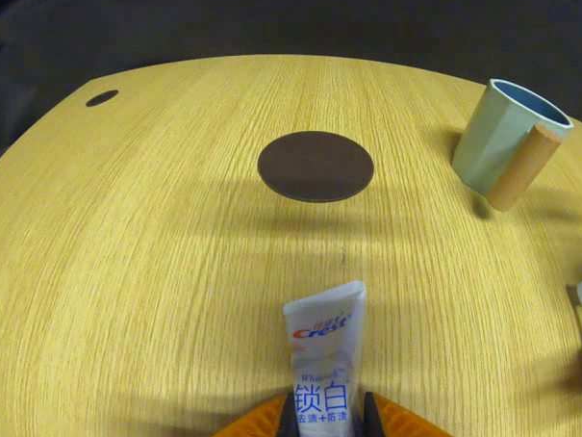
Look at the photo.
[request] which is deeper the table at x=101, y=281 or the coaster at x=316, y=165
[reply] The coaster
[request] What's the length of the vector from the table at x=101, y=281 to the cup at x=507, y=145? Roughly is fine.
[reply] 308 millimetres
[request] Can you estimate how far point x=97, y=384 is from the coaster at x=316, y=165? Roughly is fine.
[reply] 233 millimetres
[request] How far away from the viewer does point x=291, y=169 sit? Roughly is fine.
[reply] 232 millimetres
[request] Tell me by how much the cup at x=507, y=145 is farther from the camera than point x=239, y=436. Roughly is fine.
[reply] 95 millimetres
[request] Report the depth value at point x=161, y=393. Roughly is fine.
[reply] 129 millimetres
